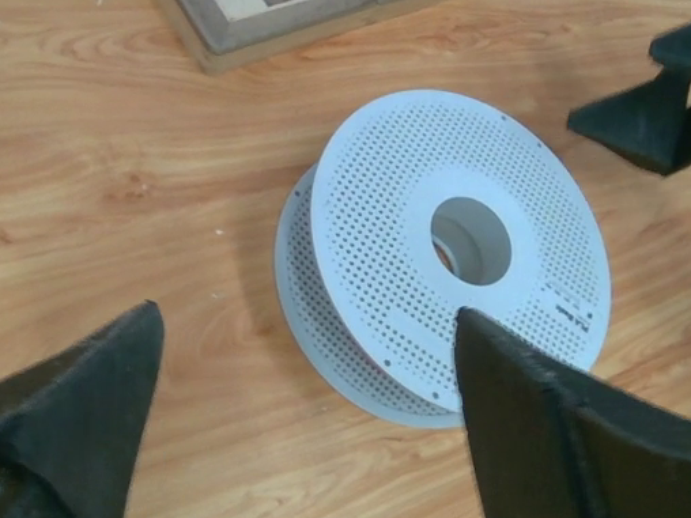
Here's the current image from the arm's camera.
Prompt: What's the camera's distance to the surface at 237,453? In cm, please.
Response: ~31.2 cm.

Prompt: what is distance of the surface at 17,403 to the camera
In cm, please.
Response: ~7.9 cm.

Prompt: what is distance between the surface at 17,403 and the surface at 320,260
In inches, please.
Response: ~8.6 in.

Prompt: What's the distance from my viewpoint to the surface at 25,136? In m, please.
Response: ~0.321 m.

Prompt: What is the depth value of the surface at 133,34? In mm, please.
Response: ~370 mm.

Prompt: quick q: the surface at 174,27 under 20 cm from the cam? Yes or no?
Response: No.

